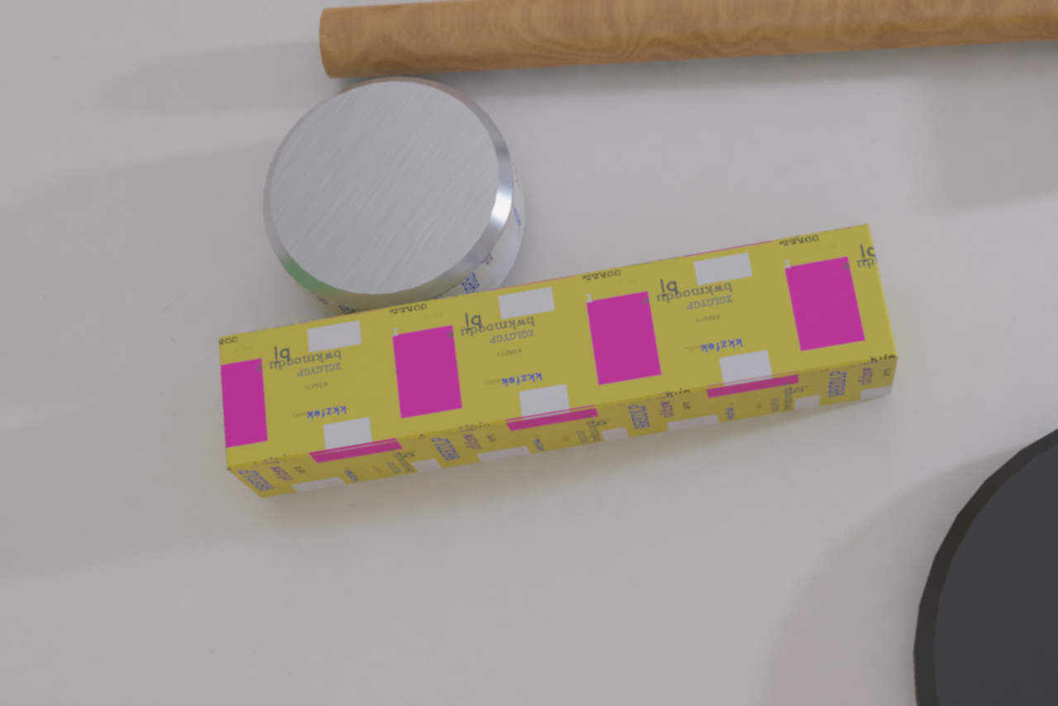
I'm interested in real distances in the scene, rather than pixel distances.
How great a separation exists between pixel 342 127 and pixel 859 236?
0.573 ft

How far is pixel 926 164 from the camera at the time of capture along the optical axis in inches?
21.84

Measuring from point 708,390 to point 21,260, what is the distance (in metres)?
0.26

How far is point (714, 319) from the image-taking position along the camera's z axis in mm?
507

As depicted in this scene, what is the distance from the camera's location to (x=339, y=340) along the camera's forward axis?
52.3cm

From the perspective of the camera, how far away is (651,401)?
505 millimetres

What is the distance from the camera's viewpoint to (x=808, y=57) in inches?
22.61

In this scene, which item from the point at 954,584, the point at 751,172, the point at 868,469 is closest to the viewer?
the point at 954,584

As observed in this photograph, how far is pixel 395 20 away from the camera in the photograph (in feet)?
1.88

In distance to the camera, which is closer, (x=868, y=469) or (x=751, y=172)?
(x=868, y=469)

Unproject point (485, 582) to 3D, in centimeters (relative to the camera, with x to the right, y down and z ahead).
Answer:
(-1.4, 7.4, 52.9)

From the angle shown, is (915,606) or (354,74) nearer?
(915,606)

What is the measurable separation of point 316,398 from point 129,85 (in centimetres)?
16.8

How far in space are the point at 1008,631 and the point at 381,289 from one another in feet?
0.72

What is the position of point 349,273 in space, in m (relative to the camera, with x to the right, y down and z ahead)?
(-0.058, -0.026, 0.534)

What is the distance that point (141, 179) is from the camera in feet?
1.96

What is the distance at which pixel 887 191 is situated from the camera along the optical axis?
0.55 m
